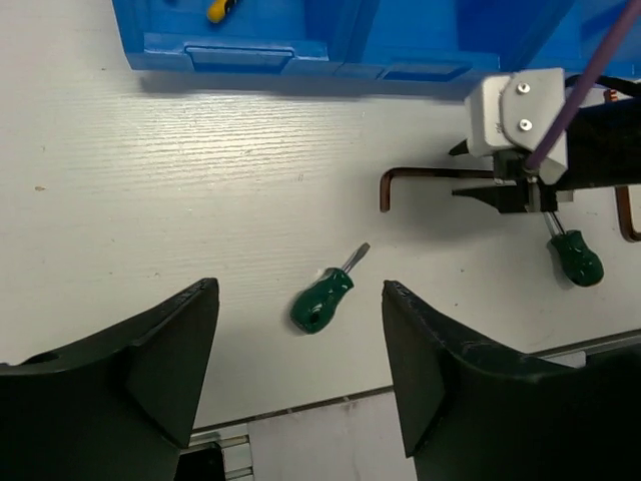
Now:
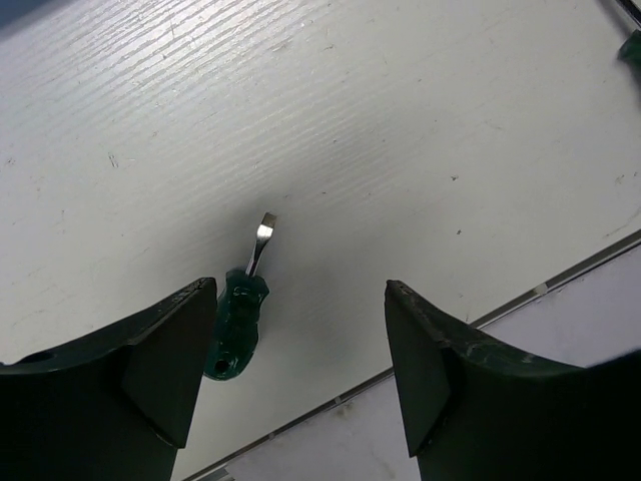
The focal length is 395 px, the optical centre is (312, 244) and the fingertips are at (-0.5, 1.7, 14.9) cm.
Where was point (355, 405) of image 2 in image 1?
[358, 405]
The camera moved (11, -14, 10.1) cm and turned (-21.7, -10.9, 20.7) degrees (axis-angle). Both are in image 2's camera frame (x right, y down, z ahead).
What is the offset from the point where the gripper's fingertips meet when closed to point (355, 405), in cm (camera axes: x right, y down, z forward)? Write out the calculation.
Same point in image 1: (358, 405)
Lens distortion: small
With the camera's turn undone = (358, 405) rotated by (21.7, 10.9, -20.7) degrees = (458, 215)
Disparity in y = 215 - 405 = -190 px
Pixels from centre = 215 - 244 = -29 px
Depth = (focal length * move down - pixels from centre * move ahead) / disparity = (395 * (-14) - (-29) * 10.1) / (-190) = (-5530 - (-292.9)) / (-190) = -5237.1 / (-190) = 27.6 cm
Right of the camera = (x - centre x) * depth / focal length = (355 - 312) * 27.6 / 395 = 3.0 cm
Down from the camera = (y - centre y) * depth / focal length = (405 - 244) * 27.6 / 395 = 11.2 cm
Offset = (right, down, depth) - fingertips = (3.0, 11.2, 27.6) - (-0.5, 1.7, 14.9) = (3.5, 9.5, 12.7) cm
Between the fingers? no
